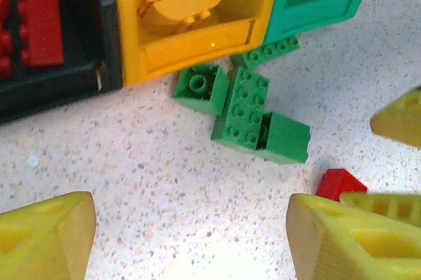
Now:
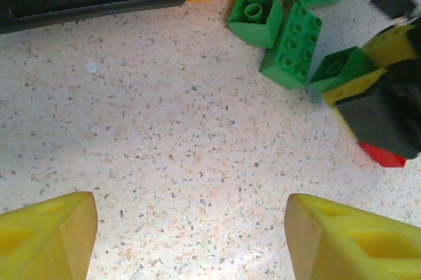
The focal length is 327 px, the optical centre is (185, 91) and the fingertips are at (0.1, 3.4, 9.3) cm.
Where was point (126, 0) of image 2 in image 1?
[60, 99]
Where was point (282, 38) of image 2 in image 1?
[229, 106]
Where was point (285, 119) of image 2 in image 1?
[238, 182]
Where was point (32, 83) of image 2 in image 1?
out of view
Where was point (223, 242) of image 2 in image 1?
out of view
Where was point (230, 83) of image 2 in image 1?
[179, 154]
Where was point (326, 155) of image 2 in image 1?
[282, 213]
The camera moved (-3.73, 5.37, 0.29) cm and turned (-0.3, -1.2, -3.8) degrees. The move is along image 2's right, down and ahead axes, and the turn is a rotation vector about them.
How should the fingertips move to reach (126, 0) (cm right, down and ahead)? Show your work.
Same point in image 1: (60, 99)
Lens distortion: small
With the camera's turn undone = (60, 99) rotated by (0.3, 1.2, 3.8) degrees = (68, 89)
Shift in y = 89 - 0 = 89 px
Pixels from centre = 89 - 91 = -2 px
Depth = (focal length * move down - pixels from centre * move ahead) / shift = (327 * 5.37 - (-2) * 0.29) / 89 = (1755.99 - (-0.58)) / 89 = 1756.57 / 89 = 19.7 cm
Right of the camera = (x - centre x) * depth / focal length = (126 - 185) * 19.7 / 327 = -3.6 cm
Down from the camera = (y - centre y) * depth / focal length = (0 - 91) * 19.7 / 327 = -5.5 cm
From the fingertips = (right, down, depth) - fingertips = (-3.6, -5.5, 19.7) - (0.1, 3.4, 9.3) = (-3.7, -8.9, 10.4) cm
Between the fingers? no
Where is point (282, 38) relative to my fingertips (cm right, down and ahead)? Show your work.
Same point in image 1: (229, 106)
Lens distortion: small
With the camera's turn undone = (229, 106) rotated by (0.3, 1.2, 3.8) degrees = (235, 107)
Shift in y = 107 - 38 = 69 px
Pixels from centre = 107 - 91 = 16 px
Depth = (focal length * move down - pixels from centre * move ahead) / shift = (327 * 5.37 - 16 * 0.29) / 69 = (1755.99 - 4.64) / 69 = 1751.35 / 69 = 25.4 cm
Right of the camera = (x - centre x) * depth / focal length = (282 - 185) * 25.4 / 327 = 7.5 cm
Down from the camera = (y - centre y) * depth / focal length = (38 - 91) * 25.4 / 327 = -4.1 cm
From the fingertips = (right, down, depth) - fingertips = (7.5, -4.1, 25.4) - (0.1, 3.4, 9.3) = (7.4, -7.5, 16.1) cm
Between the fingers? no
